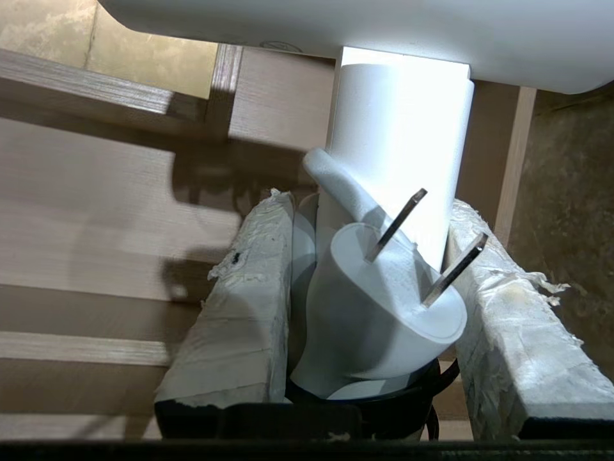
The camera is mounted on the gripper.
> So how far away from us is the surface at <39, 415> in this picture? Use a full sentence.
The range from the camera to the surface at <39, 415> is 0.235m.
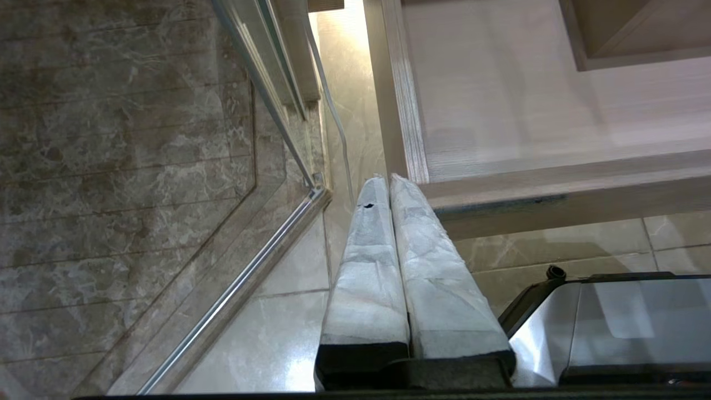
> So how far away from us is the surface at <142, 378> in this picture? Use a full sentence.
The range from the camera to the surface at <142, 378> is 0.575m.
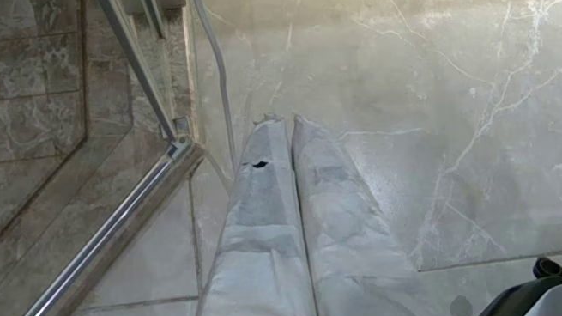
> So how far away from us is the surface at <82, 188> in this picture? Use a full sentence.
The range from the camera to the surface at <82, 188> is 0.627m.
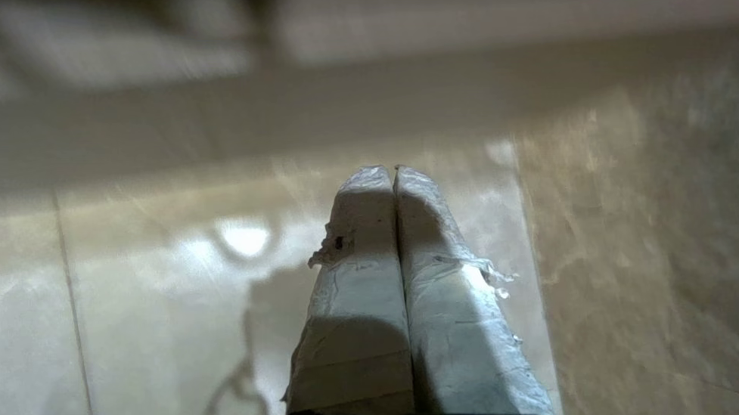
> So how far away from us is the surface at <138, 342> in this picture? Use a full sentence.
The range from the camera to the surface at <138, 342> is 0.534m.
